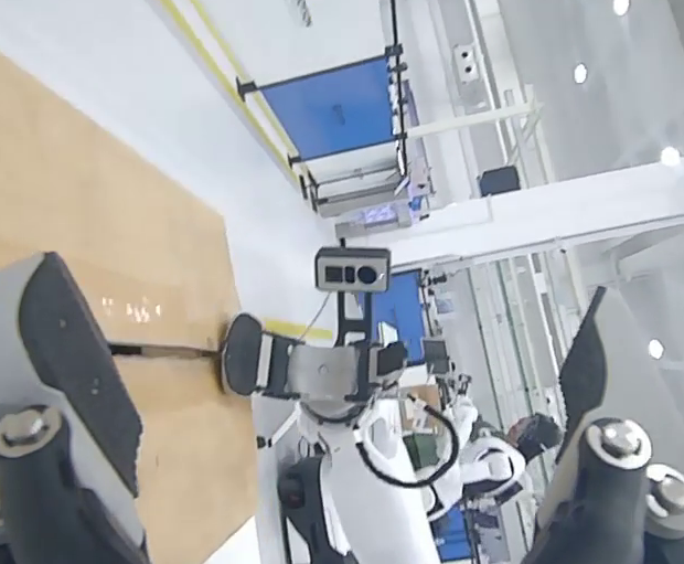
[INFO] the surface at (x=13, y=185) camera range (m): 0.2
[INFO] range to the surface at (x=276, y=265) (m): 3.7
[INFO] camera depth of the surface at (x=117, y=39) (m): 2.0
